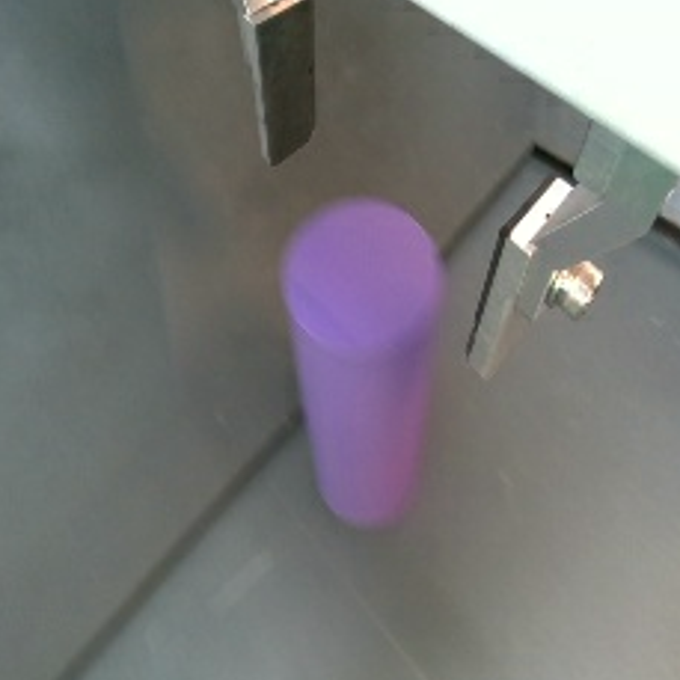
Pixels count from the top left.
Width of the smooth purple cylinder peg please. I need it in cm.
4.5
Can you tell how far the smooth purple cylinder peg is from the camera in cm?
14.6
